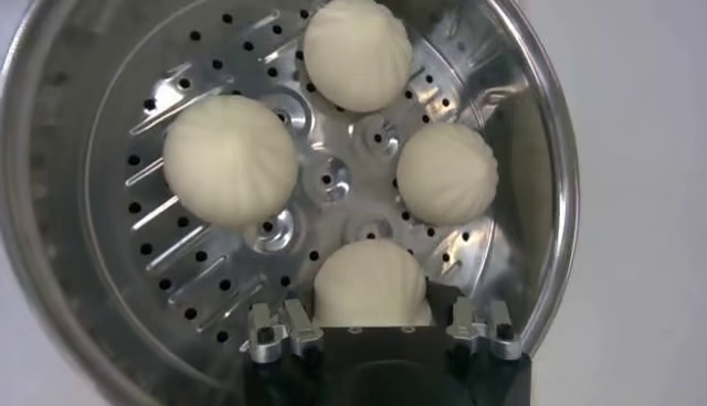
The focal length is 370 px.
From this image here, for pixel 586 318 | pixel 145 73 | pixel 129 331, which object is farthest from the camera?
pixel 586 318

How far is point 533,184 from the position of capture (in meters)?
0.258

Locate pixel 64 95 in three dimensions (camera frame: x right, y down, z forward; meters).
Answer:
(-0.139, -0.054, 0.171)

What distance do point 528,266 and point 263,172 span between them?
18.5 cm

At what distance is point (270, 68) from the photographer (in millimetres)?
247

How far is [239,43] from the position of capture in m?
0.242

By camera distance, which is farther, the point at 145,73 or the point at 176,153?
the point at 145,73

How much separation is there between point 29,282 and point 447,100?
26.8cm

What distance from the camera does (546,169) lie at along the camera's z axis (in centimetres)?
25.0

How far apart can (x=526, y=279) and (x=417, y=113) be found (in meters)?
0.141

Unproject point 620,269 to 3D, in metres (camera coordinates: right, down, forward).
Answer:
(0.268, 0.061, 0.366)

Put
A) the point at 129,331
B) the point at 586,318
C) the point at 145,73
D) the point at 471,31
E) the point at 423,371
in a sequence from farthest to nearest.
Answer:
the point at 586,318, the point at 471,31, the point at 145,73, the point at 129,331, the point at 423,371

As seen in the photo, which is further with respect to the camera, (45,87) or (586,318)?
(586,318)

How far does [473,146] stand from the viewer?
24.0 cm

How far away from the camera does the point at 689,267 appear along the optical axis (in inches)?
13.37

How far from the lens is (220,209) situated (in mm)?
181

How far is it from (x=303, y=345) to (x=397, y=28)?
0.196 meters

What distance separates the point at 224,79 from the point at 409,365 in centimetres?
20.4

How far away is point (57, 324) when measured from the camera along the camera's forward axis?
0.138 meters

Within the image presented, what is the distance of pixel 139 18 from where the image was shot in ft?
0.684

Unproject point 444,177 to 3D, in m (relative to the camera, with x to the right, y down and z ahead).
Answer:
(0.056, -0.021, 0.232)

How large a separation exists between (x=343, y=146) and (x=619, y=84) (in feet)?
1.135

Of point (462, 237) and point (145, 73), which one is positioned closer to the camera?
point (145, 73)
